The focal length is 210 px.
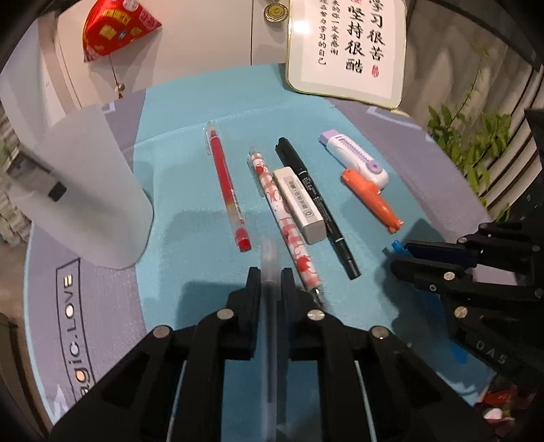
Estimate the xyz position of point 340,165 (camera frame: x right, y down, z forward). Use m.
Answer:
(0.063, -0.053, 0.184)

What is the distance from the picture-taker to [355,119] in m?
0.231

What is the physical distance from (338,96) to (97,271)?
1.144 ft

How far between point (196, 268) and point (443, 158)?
1.105 ft

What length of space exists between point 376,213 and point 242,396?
0.162 metres

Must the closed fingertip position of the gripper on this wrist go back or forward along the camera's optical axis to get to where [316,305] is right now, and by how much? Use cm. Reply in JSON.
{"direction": "back", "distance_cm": 4.3}

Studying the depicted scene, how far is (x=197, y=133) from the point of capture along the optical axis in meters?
0.195

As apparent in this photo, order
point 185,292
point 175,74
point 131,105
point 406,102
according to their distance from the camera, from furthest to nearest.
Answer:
point 406,102 > point 175,74 > point 131,105 > point 185,292

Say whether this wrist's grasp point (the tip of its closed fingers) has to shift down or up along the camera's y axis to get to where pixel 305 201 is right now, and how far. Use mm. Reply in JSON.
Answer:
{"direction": "up", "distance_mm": 50}

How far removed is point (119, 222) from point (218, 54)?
53.7 cm

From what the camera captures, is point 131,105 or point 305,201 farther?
point 131,105

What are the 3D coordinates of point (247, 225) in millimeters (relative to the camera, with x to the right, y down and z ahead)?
(-18, 3, 146)

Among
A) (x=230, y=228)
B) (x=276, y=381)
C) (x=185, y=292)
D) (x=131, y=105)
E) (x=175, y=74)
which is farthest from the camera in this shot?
(x=175, y=74)

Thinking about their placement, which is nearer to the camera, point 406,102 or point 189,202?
point 189,202

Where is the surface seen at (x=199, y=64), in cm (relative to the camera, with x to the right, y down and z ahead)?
(-19.7, -41.9, 41.2)

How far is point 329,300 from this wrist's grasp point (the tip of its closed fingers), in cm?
4.0

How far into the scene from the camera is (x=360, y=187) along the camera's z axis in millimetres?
160

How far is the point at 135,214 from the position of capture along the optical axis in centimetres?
12.0

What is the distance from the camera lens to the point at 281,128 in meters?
0.205

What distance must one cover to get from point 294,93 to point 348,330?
28.9 centimetres

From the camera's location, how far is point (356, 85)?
0.243m

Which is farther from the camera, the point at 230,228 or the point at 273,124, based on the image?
the point at 273,124

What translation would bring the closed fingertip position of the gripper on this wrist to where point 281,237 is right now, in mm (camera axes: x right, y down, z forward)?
(6, -24, 12)

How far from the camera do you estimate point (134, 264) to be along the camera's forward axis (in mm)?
124

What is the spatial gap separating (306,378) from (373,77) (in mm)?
364

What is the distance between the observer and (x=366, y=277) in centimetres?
13.1

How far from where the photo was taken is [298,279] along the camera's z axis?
0.422 feet
